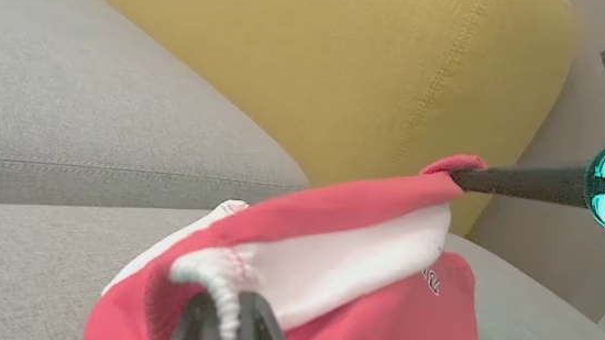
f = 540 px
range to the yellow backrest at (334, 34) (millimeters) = 823
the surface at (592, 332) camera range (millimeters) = 569
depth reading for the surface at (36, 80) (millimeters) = 555
